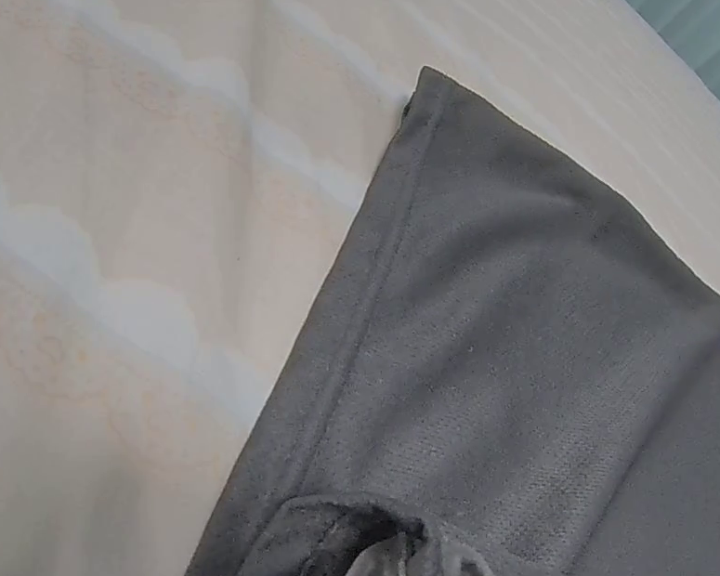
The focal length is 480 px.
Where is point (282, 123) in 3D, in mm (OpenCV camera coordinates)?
(-27, -57, 163)

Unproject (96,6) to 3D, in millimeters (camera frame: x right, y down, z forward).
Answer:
(-94, -98, 145)

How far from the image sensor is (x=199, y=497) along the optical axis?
0.317ft

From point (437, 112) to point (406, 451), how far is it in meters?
0.14

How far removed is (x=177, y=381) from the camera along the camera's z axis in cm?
10.6

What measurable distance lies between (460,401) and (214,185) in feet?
0.30

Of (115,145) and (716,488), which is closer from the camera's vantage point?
(115,145)

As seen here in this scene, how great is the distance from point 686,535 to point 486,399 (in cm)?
11.3

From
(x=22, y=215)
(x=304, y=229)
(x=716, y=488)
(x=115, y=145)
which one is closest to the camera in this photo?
(x=22, y=215)

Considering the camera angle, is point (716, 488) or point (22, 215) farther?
point (716, 488)

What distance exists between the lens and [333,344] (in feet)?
0.42

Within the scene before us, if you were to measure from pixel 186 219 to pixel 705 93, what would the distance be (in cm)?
112.6

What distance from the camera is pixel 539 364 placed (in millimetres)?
154

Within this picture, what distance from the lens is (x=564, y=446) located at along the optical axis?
0.459ft

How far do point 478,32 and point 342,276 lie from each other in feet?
0.80

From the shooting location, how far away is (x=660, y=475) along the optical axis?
15.9 cm

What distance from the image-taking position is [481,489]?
12.0 centimetres

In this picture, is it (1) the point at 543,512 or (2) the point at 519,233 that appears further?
(2) the point at 519,233

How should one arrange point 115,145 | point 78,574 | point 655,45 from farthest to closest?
point 655,45
point 115,145
point 78,574

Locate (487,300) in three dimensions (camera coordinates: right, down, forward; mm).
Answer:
(42, 4, 156)

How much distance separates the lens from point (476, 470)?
12.2 centimetres

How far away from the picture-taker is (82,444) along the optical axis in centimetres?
9.0

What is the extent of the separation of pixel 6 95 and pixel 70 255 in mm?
56
